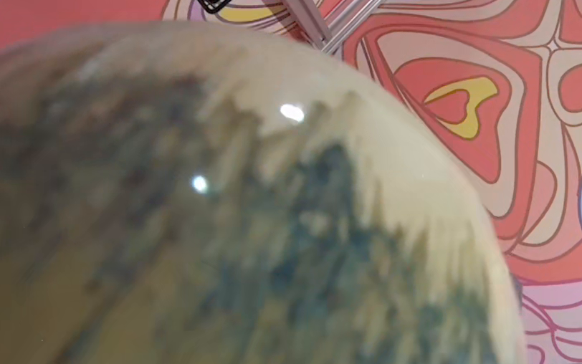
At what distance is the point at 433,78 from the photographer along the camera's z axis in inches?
27.27

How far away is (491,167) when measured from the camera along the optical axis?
2.107 feet

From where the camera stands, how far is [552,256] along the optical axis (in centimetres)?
59.6

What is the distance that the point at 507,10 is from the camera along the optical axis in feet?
2.18

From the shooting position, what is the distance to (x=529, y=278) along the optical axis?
604mm

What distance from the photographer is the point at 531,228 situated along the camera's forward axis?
0.61 meters

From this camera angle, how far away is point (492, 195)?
0.64m

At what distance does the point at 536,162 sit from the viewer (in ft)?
2.03
